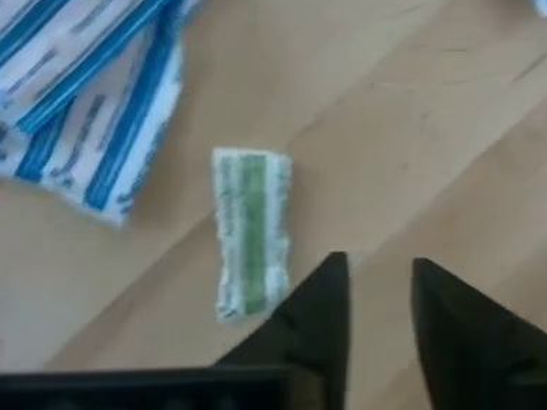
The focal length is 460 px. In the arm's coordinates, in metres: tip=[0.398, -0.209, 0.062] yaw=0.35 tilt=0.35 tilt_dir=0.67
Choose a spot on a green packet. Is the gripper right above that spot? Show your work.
Green packet: at (249, 229)
Going straight down, the gripper lands at: (333, 226)
Offset right in the image ≈ -0.027 m
Offset up in the image ≈ 0.001 m
Image right, in the arm's axes = (cos(yaw), sin(yaw)) = (cos(0.35), sin(0.35)) = (0.939, 0.343)
Image up, in the arm's axes = (-sin(yaw), cos(yaw)) = (-0.343, 0.939)
Move = offset right · image right + offset up · image up = -0.027 · (0.939, 0.343) + 0.001 · (-0.343, 0.939) = (-0.026, -0.008) m
Target = tip + move = (0.398, -0.209) + (-0.026, -0.008) = (0.372, -0.217) m
Length of the move = √((-0.026)² + (-0.008)²) = 0.027 m
Lined up (within 0.02 m)? 0.027 ≥ 0.02, so no
